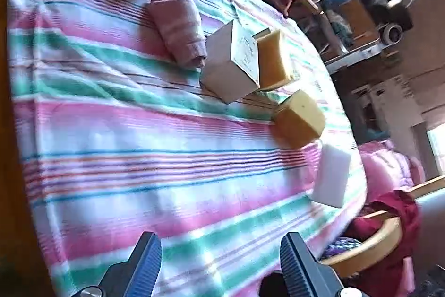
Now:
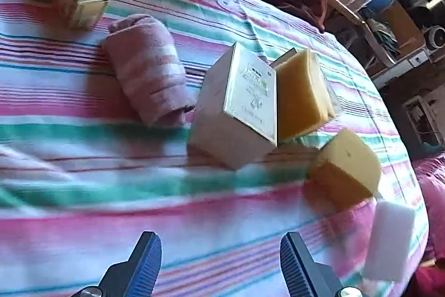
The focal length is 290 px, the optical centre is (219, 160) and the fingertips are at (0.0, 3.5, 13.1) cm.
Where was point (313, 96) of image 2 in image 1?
[281, 62]
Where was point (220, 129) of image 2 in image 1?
[223, 73]
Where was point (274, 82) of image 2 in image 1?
[256, 49]
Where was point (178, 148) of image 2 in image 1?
[195, 82]
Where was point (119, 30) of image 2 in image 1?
out of view
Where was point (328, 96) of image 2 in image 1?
[290, 64]
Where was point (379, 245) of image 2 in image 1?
[323, 178]
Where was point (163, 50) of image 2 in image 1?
[195, 17]
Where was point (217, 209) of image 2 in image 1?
[218, 125]
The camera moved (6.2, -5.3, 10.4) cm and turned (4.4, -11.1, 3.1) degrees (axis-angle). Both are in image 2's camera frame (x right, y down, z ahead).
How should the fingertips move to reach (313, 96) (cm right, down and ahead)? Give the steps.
Match in image 1: (281, 62)
Lens distortion: small
Without the rotation = (281, 62) rotated by (-4.4, 11.1, -3.1) degrees = (336, 76)
Disparity in x = 336 − 313 = 23 px
Pixels from centre = 336 − 219 = 117 px
Depth = (focal length × move right − pixels from centre × move ahead) ÷ disparity = (290 × 6.2 − 117 × 10.4) ÷ 23 = (1798 − 1216.8) ÷ 23 = 581.2 ÷ 23 = 25.3 cm
Right of the camera ≈ 8.6 cm
Down from the camera ≈ -5.9 cm
From the fingertips = (right, down, depth) − fingertips = (8.6, -5.9, 25.3) − (0.0, 3.5, 13.1) = (8.6, -9.4, 12.2) cm
Between the fingers? no
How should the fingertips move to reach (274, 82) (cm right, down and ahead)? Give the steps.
Match in image 1: (256, 49)
Lens distortion: small
Without the rotation = (256, 49) rotated by (-4.4, 11.1, -3.1) degrees = (308, 66)
Disparity in x = 308 − 274 = 34 px
Pixels from centre = 308 − 219 = 89 px
Depth = (focal length × move right − pixels from centre × move ahead) ÷ disparity = (290 × 6.2 − 89 × 10.4) ÷ 34 = (1798 − 925.6) ÷ 34 = 872.4 ÷ 34 = 25.7 cm
Right of the camera ≈ 5.1 cm
Down from the camera ≈ -7.2 cm
From the fingertips = (right, down, depth) − fingertips = (5.1, -7.2, 25.7) − (0.0, 3.5, 13.1) = (5.1, -10.7, 12.6) cm
Between the fingers? no
